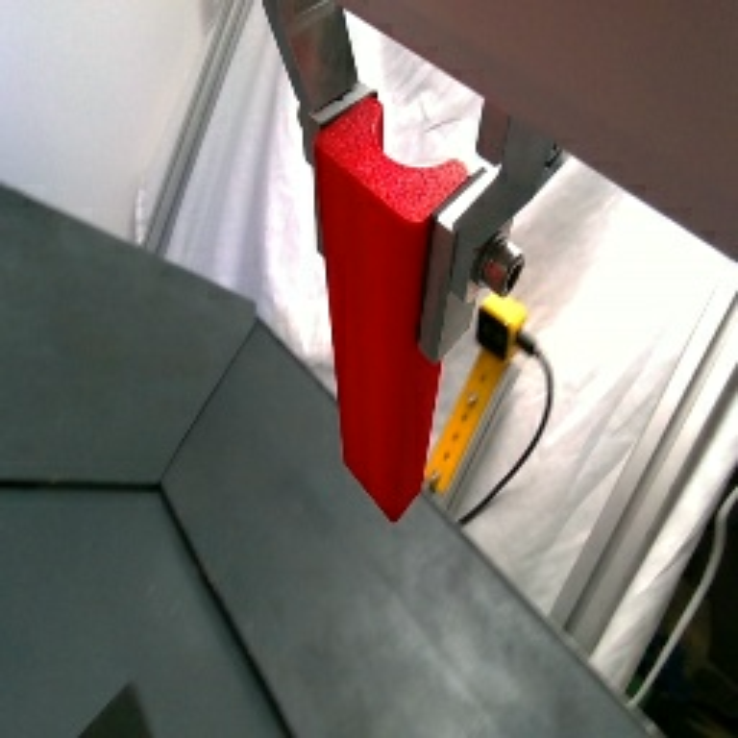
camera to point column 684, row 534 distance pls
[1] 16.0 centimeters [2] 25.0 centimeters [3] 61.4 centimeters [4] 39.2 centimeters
[4]
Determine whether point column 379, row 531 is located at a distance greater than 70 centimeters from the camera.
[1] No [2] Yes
[1]
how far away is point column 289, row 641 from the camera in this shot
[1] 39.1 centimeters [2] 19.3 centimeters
[1]
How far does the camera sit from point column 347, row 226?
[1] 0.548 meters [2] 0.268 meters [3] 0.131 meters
[3]
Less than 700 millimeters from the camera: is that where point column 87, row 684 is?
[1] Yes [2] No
[1]
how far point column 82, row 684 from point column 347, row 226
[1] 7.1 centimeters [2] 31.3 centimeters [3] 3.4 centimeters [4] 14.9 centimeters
[2]
